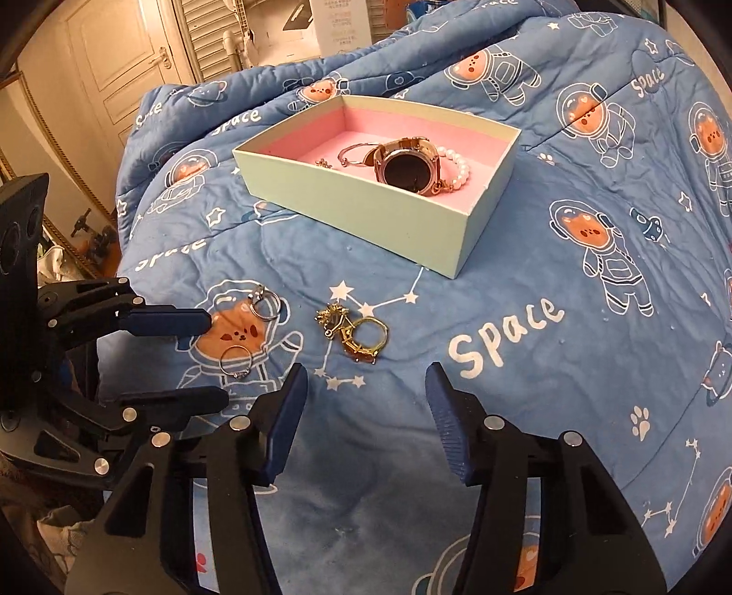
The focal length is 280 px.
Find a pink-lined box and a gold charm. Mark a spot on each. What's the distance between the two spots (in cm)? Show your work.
Pink-lined box: at (435, 230), depth ≈ 13.9 cm
Gold charm: at (334, 319), depth ≈ 14.9 cm
Gap in the image plane ≈ 7.0 cm
Depth gap = 14.9 − 13.9 = 1.0 cm
Distance = √(gap in the image plane² + depth gap²) = √(7.0² + 1.0²) = 7.1 cm
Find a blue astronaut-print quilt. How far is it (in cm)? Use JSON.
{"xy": [585, 315], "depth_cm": 13.1}
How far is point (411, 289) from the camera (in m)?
0.157
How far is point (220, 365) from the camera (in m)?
0.137
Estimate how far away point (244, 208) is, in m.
0.222
